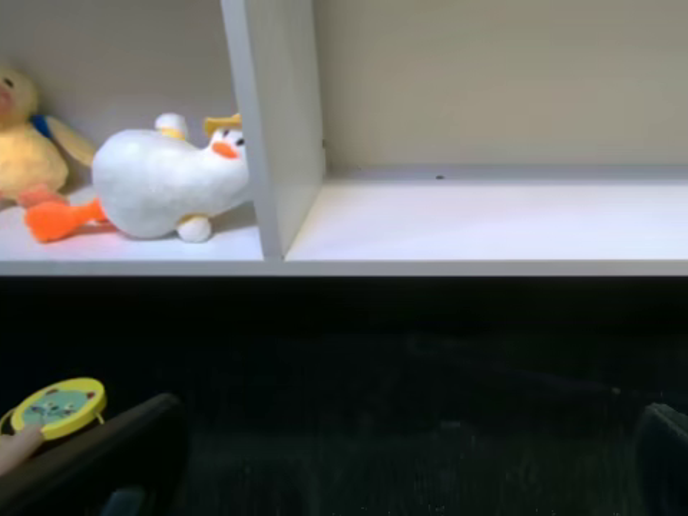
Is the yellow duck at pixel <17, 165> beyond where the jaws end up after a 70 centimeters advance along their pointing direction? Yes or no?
No.
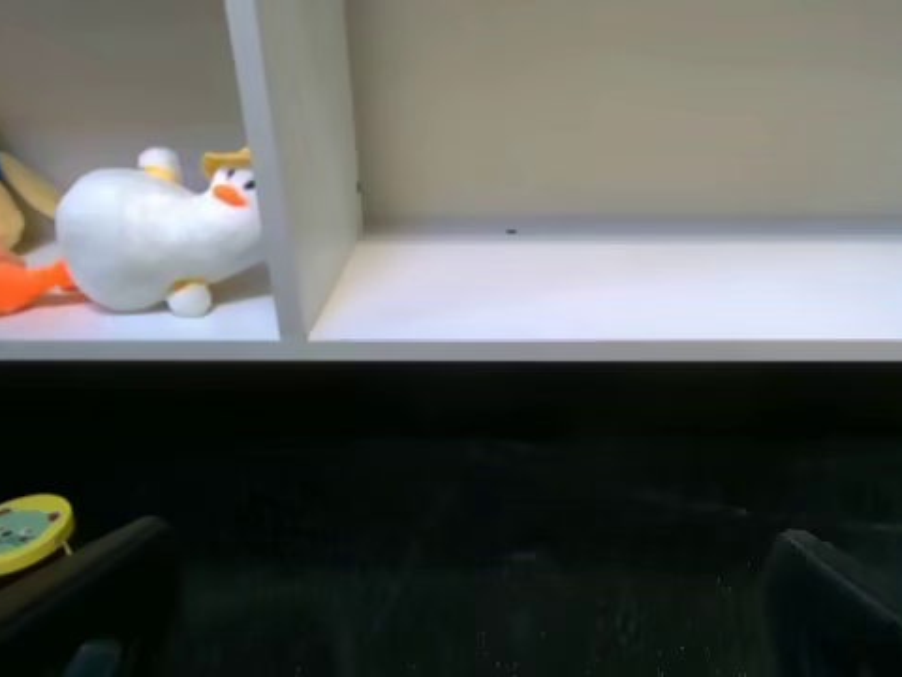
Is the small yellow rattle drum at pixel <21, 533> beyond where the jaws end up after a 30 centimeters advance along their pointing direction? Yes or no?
No.
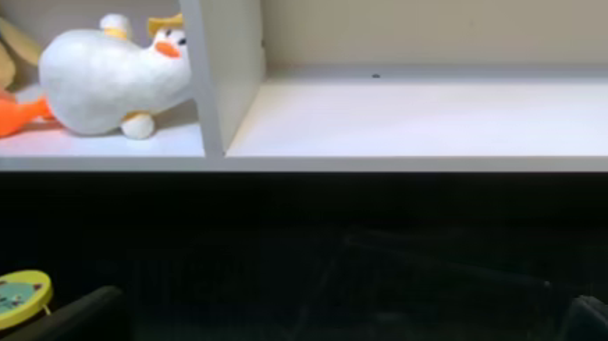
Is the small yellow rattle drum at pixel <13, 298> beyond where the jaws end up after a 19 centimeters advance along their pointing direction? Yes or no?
No.
